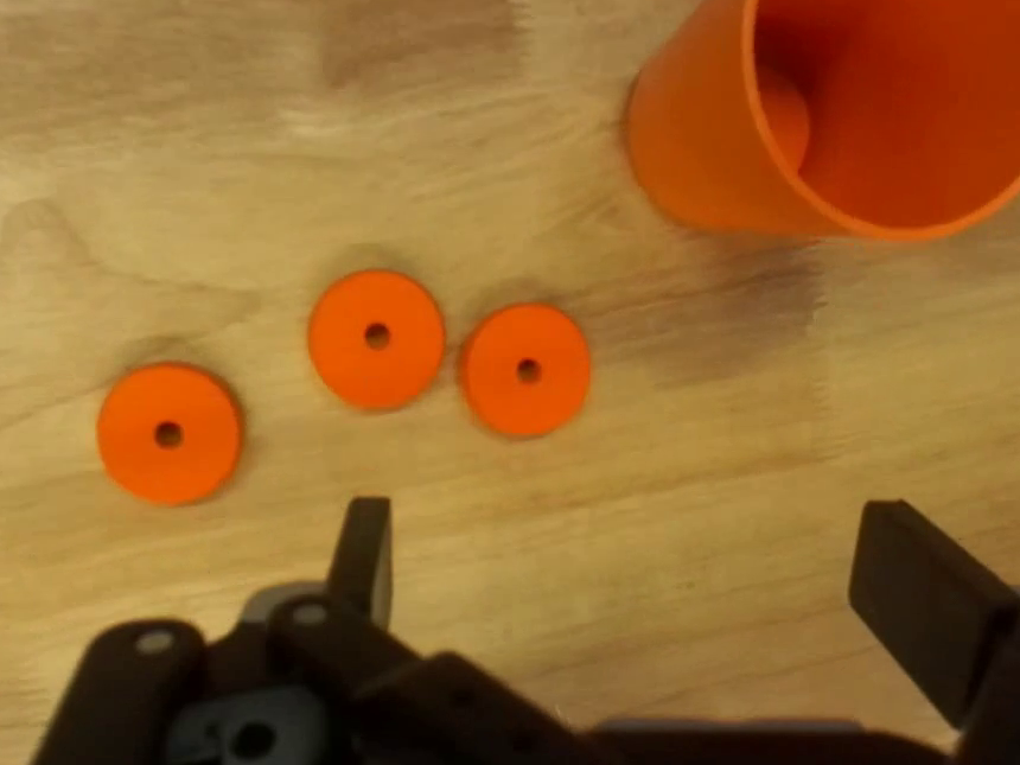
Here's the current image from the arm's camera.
Looking from the camera, should the label 'the orange cup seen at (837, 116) is on the right of the orange disk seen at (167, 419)' be rejected? -> no
As the camera sees it, on which side, right or left, is the orange cup free to be touched without a sideways swipe also catching the orange disk? -> right
Suppose the picture is drawn on a screen starting at its bottom row. Which shows up first, the orange cup or the orange disk? -> the orange disk
